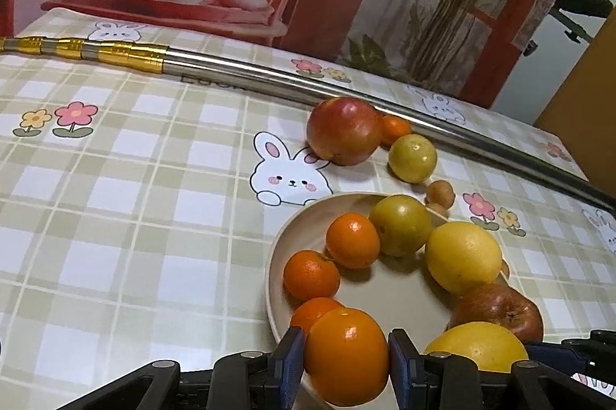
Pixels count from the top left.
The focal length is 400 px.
**Question:** If this image were mirrored top-to-bottom, would the red apple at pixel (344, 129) then be to the right or left of the yellow-green fruit at pixel (463, 257)? Format: JSON
**Answer:** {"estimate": "left"}

**Question:** If the wrist camera rolled 180 degrees about its lens axis, on which side of the yellow-green fruit at pixel (463, 257) would the red apple appear, right or left? Format: JSON
**Answer:** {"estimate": "right"}

**Question:** If the screen darkens row by row starting at the bottom, which of the bright orange mandarin at pixel (311, 275) or the red apple goes dark first? Format: JSON
**Answer:** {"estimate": "the bright orange mandarin"}

